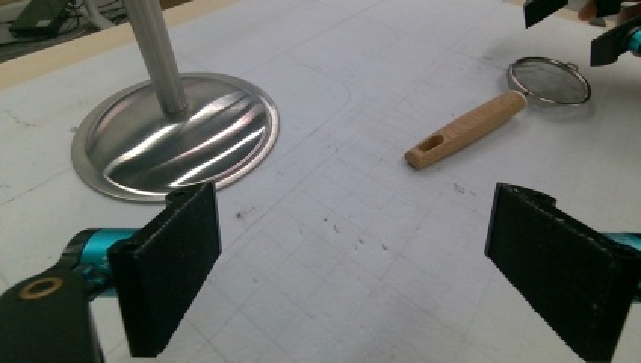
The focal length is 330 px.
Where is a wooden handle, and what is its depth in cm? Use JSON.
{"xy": [490, 115], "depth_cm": 25.0}
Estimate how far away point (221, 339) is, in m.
0.150
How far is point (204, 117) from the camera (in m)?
0.249
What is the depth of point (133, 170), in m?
0.213
